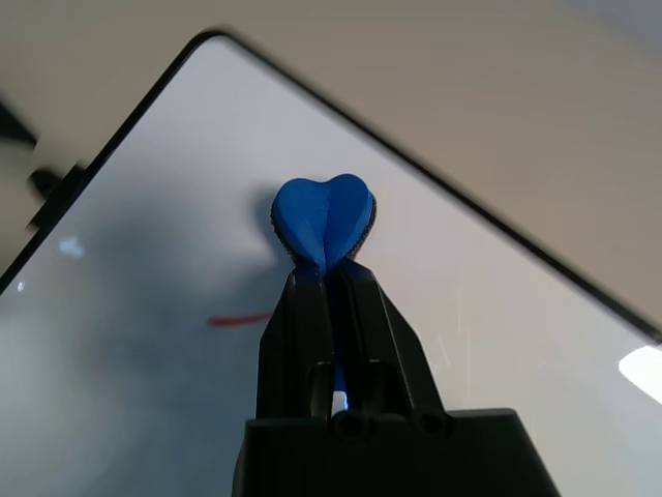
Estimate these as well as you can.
> How much distance separates the camera from the blue eraser at pixel x=320, y=213?
Looks like 14.8cm.
> Please report the distance between the lens and the spot at pixel x=437, y=452.
It's about 6.3cm away.
> distance from camera to the spot at pixel x=392, y=460?
That's 6.1cm.
> From the camera, how far is the spot at pixel x=450, y=375?
The depth is 16.6cm.
